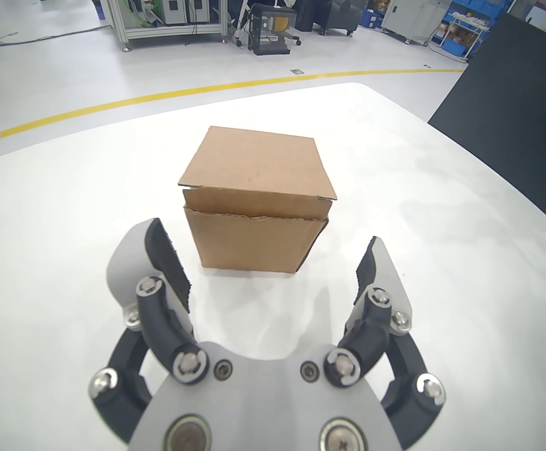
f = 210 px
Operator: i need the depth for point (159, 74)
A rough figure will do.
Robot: About 174 centimeters
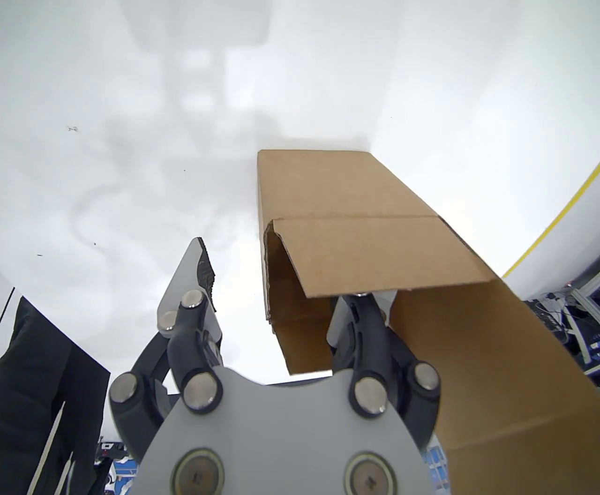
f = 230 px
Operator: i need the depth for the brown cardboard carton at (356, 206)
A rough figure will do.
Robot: About 10 centimeters
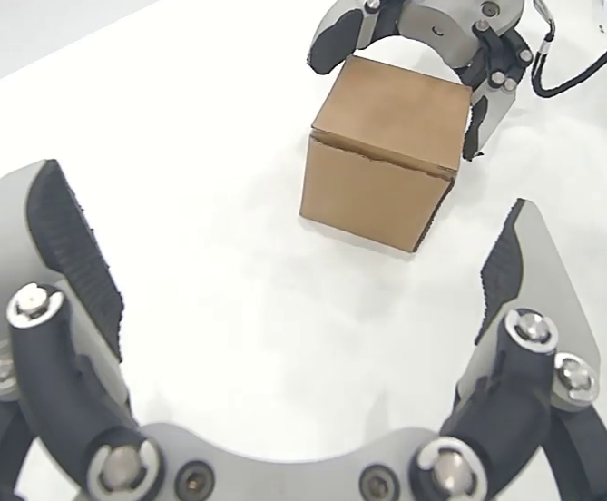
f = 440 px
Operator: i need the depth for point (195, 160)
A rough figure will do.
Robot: About 33 centimeters
